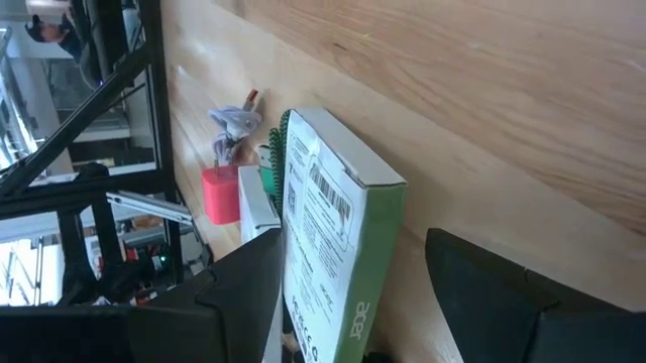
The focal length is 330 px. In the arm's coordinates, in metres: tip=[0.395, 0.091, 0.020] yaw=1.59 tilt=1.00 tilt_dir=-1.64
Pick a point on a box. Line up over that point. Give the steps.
Box: pixel (323, 232)
Going straight down, the gripper lands at: (355, 239)
Gap right in the image ≈ -0.020 m
Gap up in the image ≈ -0.006 m (measured parallel to the ground, though from here the point appears above the landing spot)
Image right, in the arm's axes = (cos(yaw), sin(yaw)) = (cos(1.59), sin(1.59)) = (-0.019, 1.000)
Image up, in the arm's axes = (-sin(yaw), cos(yaw)) = (-1.000, -0.019)
Move = gap right × image right + gap up × image up = -0.020 × (-0.019, 1.000) + (-0.006) × (-1.000, -0.019) = (0.006, -0.020) m
New position = tip + move = (0.395, 0.091) + (0.006, -0.020) = (0.401, 0.071) m
Distance to move = √(0.006² + (-0.020)²) = 0.021 m
Lined up to begin with (within 0.02 m)? 0.021 ≥ 0.02, so no
